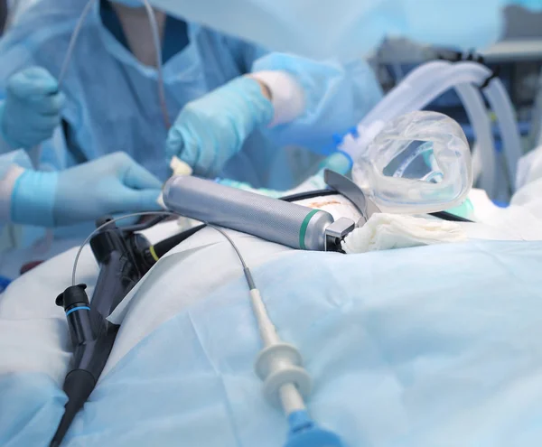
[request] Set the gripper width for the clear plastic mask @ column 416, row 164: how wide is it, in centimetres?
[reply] 10.4 cm
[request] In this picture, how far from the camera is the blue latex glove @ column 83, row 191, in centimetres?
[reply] 93.1 cm
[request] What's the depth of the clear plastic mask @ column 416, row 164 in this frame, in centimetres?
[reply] 72.2 cm
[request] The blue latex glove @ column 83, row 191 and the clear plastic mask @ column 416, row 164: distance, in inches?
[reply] 15.9 in
